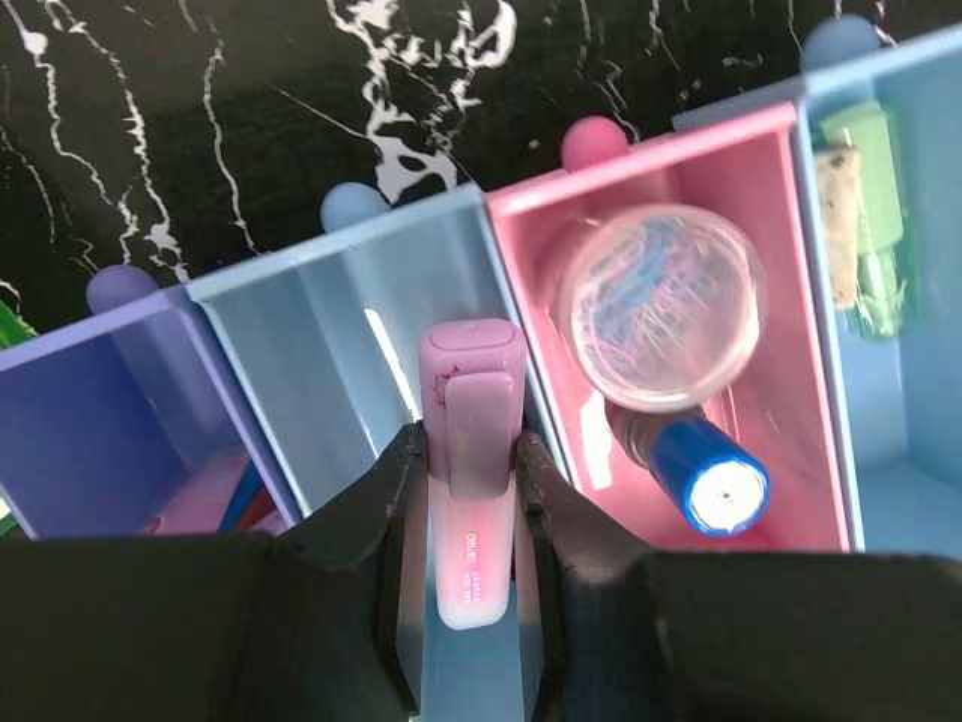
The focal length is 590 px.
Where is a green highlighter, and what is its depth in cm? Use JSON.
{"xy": [883, 309], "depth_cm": 21.3}
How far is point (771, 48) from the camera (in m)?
0.198
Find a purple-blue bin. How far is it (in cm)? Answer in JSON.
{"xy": [125, 406], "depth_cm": 21.3}
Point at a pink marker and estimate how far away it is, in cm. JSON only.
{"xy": [472, 360], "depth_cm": 12.4}
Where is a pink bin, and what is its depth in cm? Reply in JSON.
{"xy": [729, 169], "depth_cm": 16.4}
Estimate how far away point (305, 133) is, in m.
0.200
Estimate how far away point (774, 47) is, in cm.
19.9
